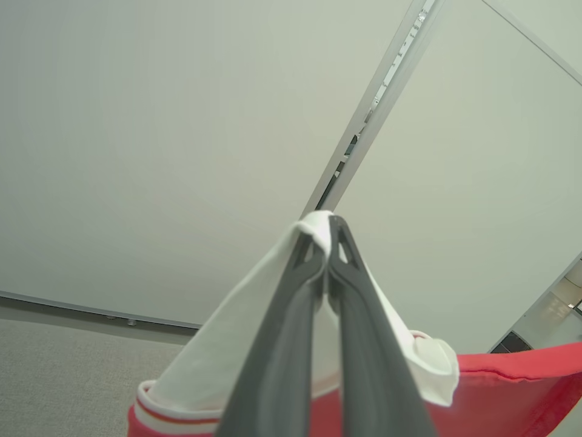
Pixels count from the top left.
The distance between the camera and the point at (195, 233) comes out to 83.2 cm.
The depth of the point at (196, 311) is 96.8 cm.
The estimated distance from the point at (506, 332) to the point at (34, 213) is 166.9 cm.
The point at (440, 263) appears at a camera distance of 99.9 cm.
